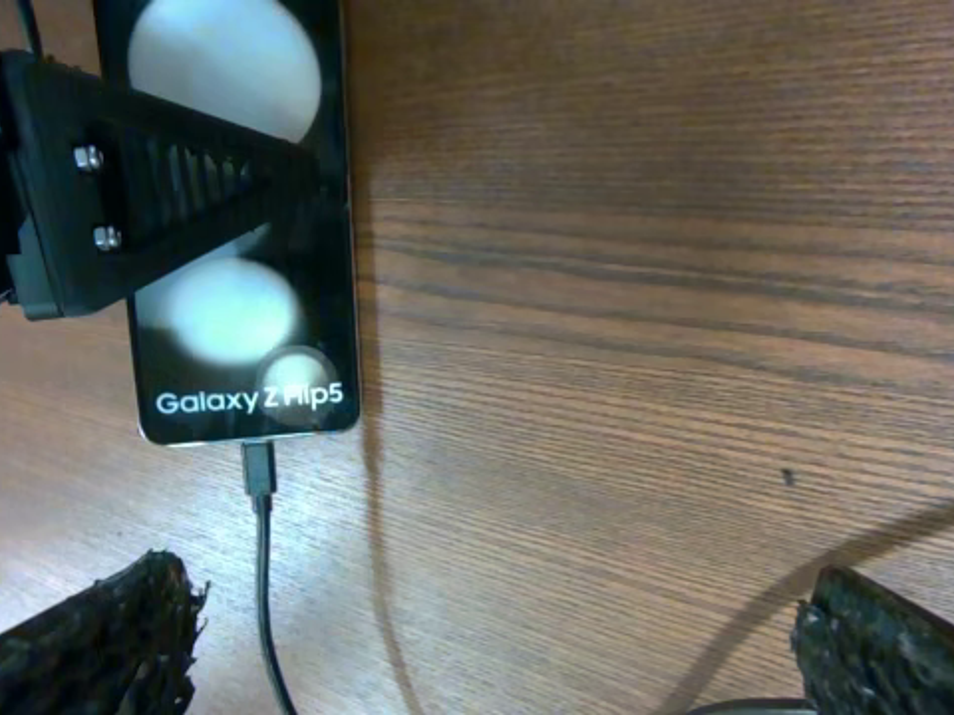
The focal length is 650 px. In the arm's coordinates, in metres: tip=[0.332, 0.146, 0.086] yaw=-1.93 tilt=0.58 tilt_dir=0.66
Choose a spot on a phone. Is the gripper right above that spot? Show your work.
Phone: pixel (243, 324)
Spot straight below the gripper: (679, 438)
Gap right in the image: about -0.149 m
Gap up in the image: about 0.026 m
Image right, in the arm's axes = (cos(yaw), sin(yaw)) = (cos(-1.93), sin(-1.93)) = (-0.352, -0.936)
Image up, in the arm's axes = (-sin(yaw), cos(yaw)) = (0.936, -0.352)
Move = gap right * image right + gap up * image up = -0.149 * (-0.352, -0.936) + 0.026 * (0.936, -0.352) = (0.077, 0.130) m
New position = tip + move = (0.332, 0.146) + (0.077, 0.130) = (0.409, 0.276) m
Distance to move = sqrt(0.077^2 + 0.130^2) = 0.151 m
Lined up (within 0.02 m)? 0.151 >= 0.02, so no
